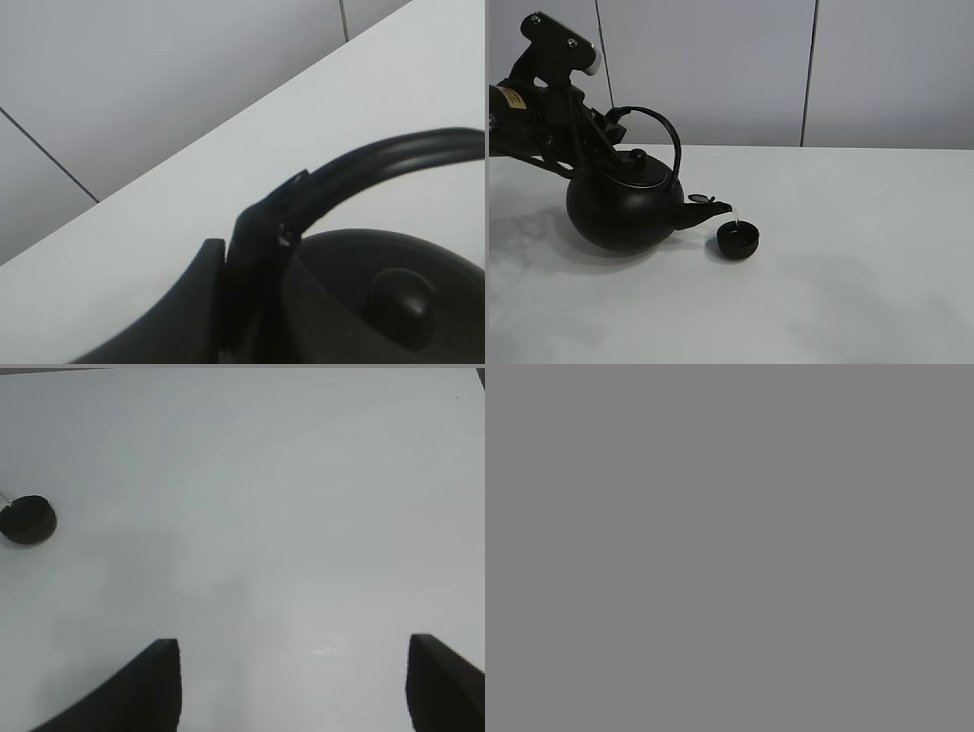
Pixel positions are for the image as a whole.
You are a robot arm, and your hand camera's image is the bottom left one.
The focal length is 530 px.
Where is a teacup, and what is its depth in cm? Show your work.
Location: (27, 519)
Edge pixels: (28, 496), (28, 545)
Span in the image = 545 - 496 = 49 px
Actual span ≈ 4.4 cm
Distance = focal length × actual span / span in the image = 530 × 4.4 / 49 = 47.6 cm
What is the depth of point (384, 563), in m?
0.440
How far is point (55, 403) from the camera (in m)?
0.568
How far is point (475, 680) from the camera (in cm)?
9.4
